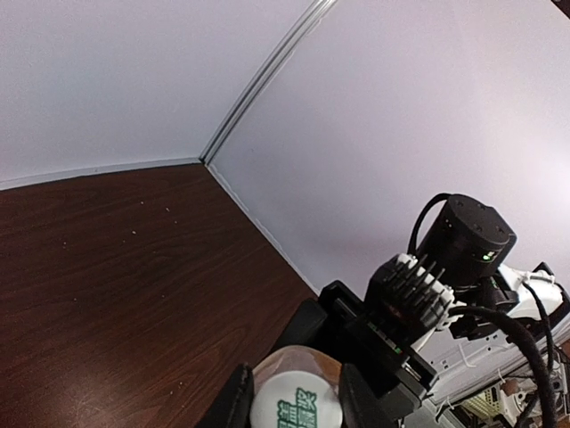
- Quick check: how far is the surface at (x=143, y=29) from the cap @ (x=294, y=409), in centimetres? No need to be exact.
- 55 cm
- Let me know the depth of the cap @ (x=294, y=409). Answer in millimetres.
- 71 mm
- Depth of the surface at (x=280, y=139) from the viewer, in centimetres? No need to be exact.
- 76 cm
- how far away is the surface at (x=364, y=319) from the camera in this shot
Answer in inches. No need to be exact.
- 7 in
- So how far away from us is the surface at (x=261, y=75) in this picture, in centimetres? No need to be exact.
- 73 cm
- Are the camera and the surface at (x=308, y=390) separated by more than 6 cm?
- yes
